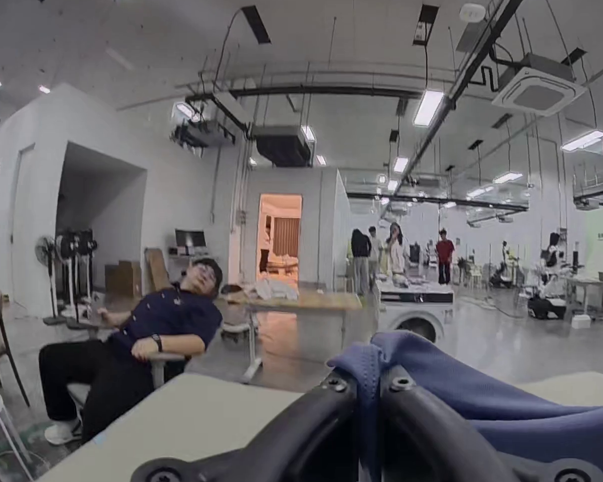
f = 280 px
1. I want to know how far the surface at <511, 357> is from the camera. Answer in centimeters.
It's roughly 230.8 cm from the lens.
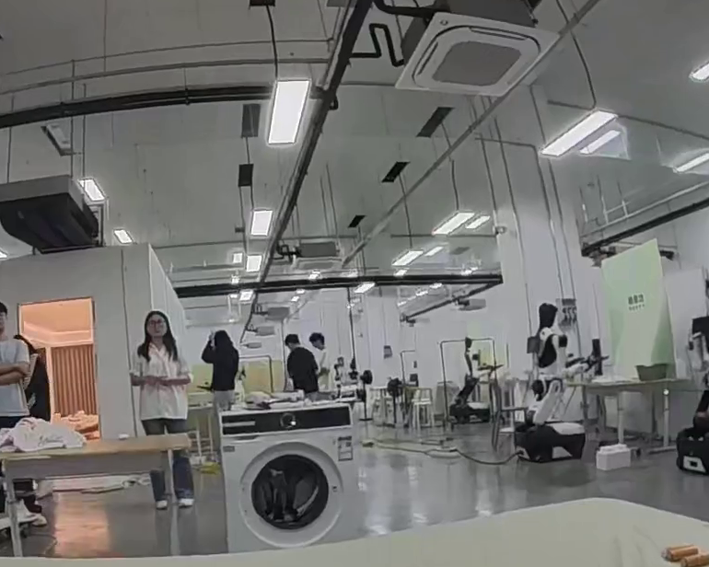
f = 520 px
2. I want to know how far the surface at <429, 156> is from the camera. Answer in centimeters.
It's roughly 1007.5 cm from the lens.
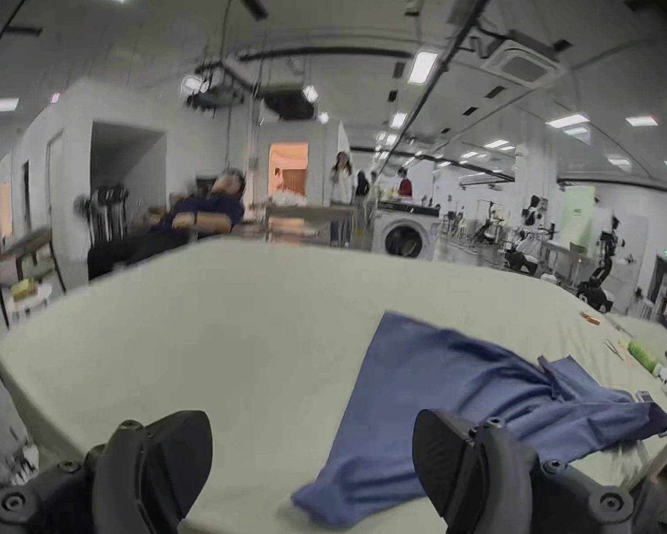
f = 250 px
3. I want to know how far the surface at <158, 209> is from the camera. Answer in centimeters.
It's roughly 451.2 cm from the lens.
